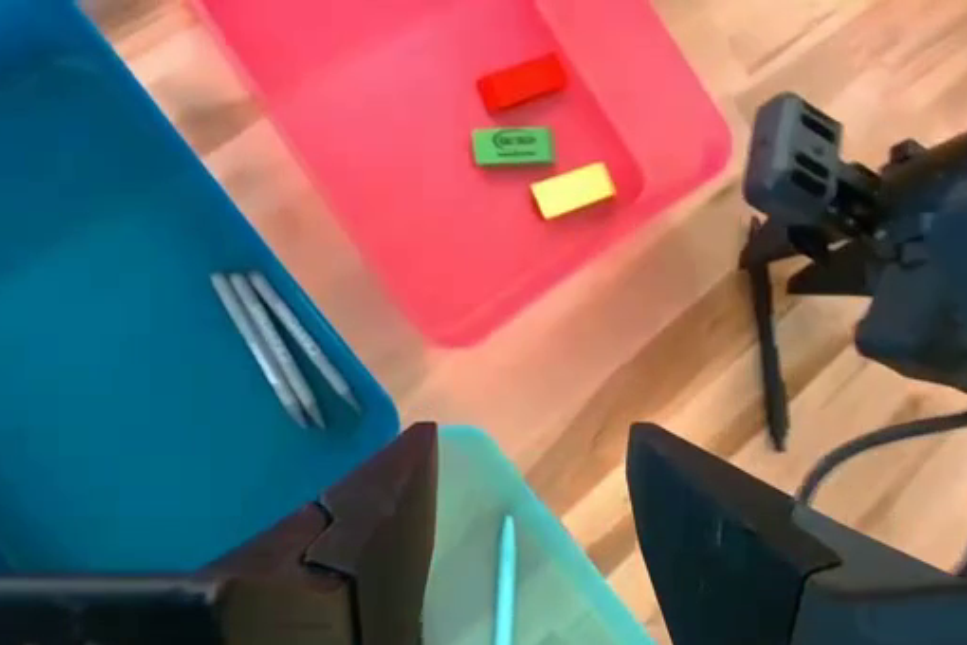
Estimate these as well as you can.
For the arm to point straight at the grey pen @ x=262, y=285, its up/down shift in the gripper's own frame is 0.8 inches down.
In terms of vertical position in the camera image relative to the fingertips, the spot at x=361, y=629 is further down.
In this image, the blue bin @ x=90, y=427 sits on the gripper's left.
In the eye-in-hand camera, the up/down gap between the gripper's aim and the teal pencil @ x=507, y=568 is 6.6 inches down.
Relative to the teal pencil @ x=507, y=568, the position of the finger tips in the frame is higher.
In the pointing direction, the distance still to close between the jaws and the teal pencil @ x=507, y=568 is 6.8 inches.
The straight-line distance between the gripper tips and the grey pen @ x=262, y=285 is 9.4 inches.
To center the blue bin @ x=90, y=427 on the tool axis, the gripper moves 7.9 inches left and 3.2 inches down.
